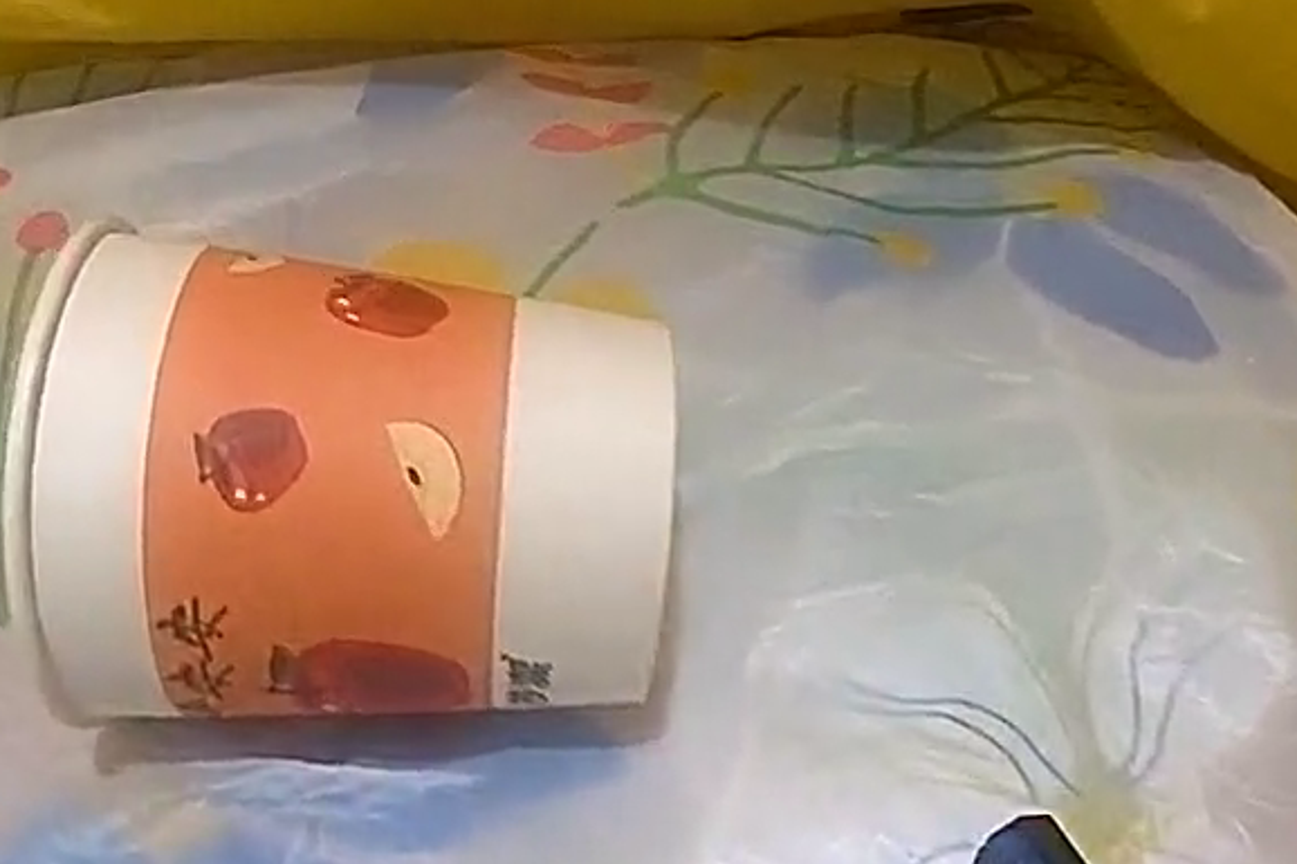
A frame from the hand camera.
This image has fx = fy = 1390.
Question: What's the minimum gripper opening that fits around the paper cup at [288, 492]?
Answer: 5.8 cm

Question: Need the paper cup at [288, 492]'s length.
Answer: 8.1 cm

Question: Checking: how far is the paper cup at [288, 492] from my camera right now?
Answer: 16.5 cm

